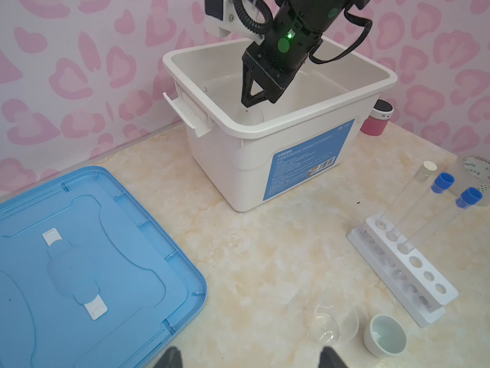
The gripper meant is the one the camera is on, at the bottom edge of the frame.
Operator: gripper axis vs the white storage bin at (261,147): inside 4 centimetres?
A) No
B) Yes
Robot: B) Yes
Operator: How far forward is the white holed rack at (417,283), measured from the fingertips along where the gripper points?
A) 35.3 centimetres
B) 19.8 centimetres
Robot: B) 19.8 centimetres
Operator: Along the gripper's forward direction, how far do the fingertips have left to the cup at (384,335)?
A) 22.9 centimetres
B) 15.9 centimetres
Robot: B) 15.9 centimetres
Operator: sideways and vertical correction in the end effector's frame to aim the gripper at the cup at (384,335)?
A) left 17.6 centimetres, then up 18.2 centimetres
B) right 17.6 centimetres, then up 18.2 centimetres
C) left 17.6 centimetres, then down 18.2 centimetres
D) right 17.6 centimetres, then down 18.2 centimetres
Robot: D) right 17.6 centimetres, then down 18.2 centimetres
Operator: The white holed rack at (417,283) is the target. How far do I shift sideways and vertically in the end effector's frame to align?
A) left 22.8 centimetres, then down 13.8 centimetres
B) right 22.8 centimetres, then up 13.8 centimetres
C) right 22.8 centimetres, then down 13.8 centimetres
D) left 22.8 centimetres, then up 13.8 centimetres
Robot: C) right 22.8 centimetres, then down 13.8 centimetres
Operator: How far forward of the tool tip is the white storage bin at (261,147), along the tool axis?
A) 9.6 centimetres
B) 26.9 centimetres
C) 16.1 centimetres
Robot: B) 26.9 centimetres
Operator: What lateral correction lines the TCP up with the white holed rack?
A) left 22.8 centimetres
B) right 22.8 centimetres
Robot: B) right 22.8 centimetres
